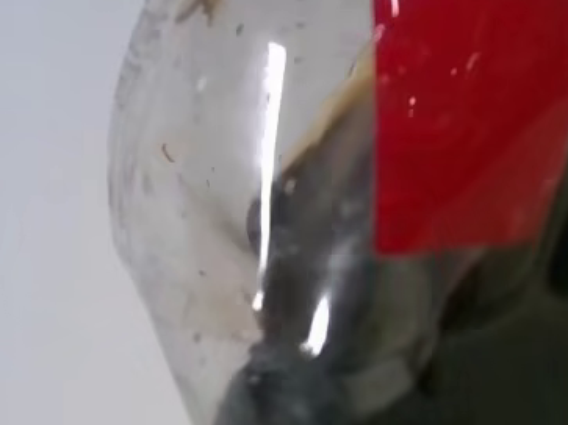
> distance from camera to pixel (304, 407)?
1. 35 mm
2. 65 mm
2.
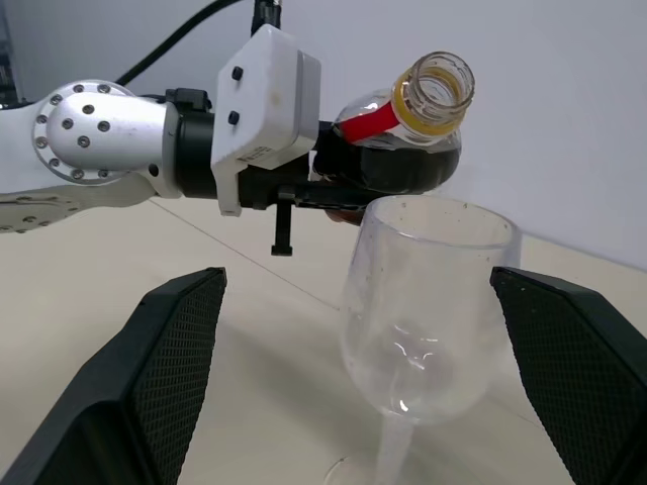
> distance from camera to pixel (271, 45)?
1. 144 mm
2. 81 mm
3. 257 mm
1.
